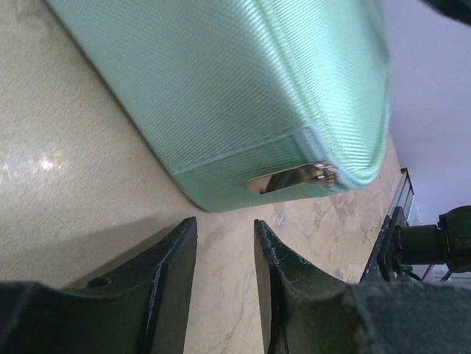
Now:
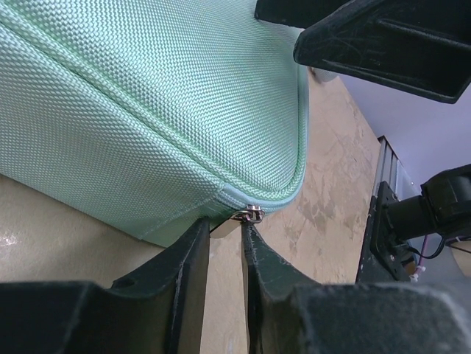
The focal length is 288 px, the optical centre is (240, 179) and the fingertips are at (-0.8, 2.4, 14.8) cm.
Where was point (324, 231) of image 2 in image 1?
[343, 223]
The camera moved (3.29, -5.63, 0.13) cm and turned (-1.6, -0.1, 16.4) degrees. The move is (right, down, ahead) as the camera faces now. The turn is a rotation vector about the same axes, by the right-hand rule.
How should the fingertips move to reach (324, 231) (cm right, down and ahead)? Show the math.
Same point in image 1: (343, 223)
Lens distortion: small
Corrected for the turn = (343, 223) rotated by (1.6, 0.1, -16.4) degrees = (350, 184)
Disparity in y = 184 - 231 = -47 px
Pixels from centre = 184 - 179 = 5 px
Depth = (focal length * move down - pixels from centre * move ahead) / disparity = (288 * (-5.63) - 5 * 0.13) / (-47) = (-1621.44 - 0.65) / (-47) = -1622.09 / (-47) = 34.5 cm
Right of the camera = (x - centre x) * depth / focal length = (324 - 240) * 34.5 / 288 = 10.1 cm
Down from the camera = (y - centre y) * depth / focal length = (231 - 179) * 34.5 / 288 = 6.2 cm
Offset = (right, down, depth) - fingertips = (10.1, 6.2, 34.5) - (-0.8, 2.4, 14.8) = (10.9, 3.8, 19.7) cm
Would closing now pinch that exact spot? no
